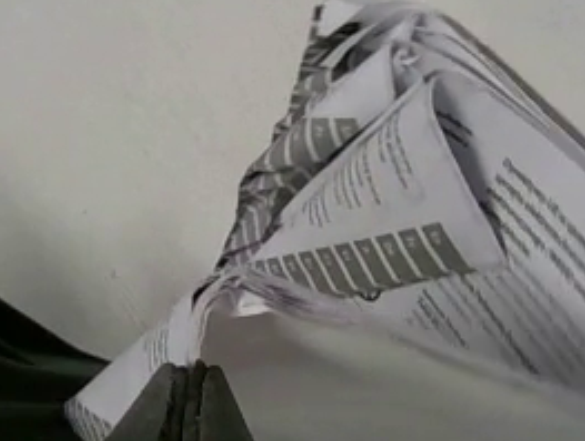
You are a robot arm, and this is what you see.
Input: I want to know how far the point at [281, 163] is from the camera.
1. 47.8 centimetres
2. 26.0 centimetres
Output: 2
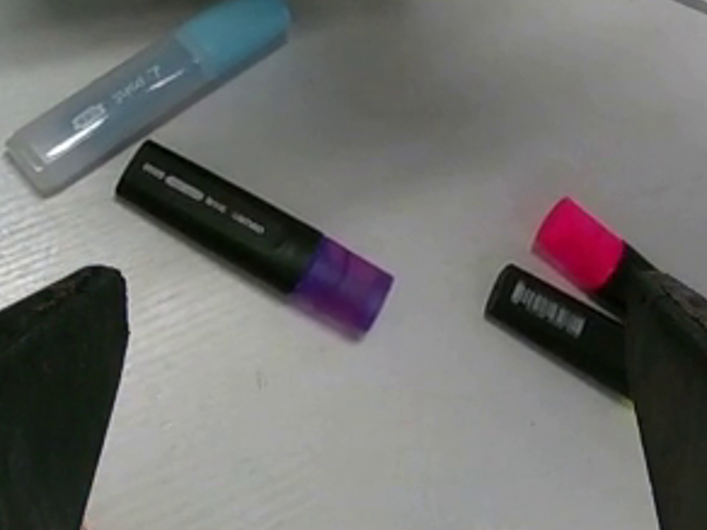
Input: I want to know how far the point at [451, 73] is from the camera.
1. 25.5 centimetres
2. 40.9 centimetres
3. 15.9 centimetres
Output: 2
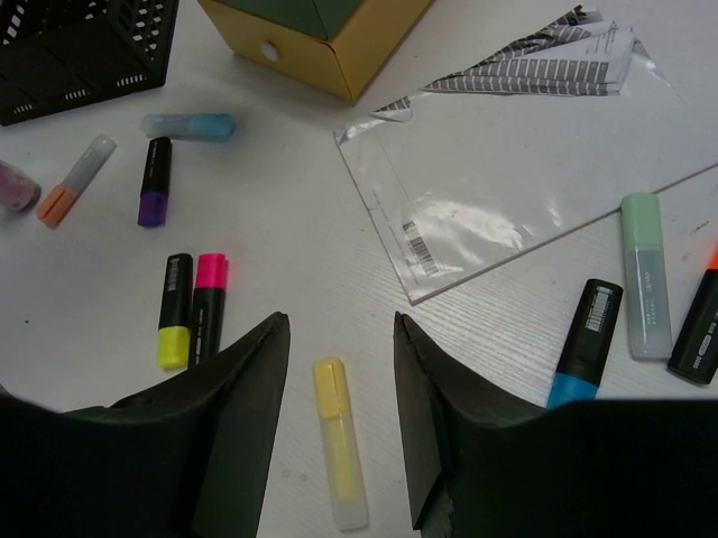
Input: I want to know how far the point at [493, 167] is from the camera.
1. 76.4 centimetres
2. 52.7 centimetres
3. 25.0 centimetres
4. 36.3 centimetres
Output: 4
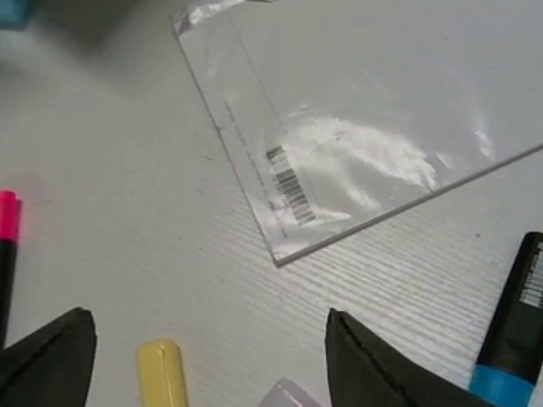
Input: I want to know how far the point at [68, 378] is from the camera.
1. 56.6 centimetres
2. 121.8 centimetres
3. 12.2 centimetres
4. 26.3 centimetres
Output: 3
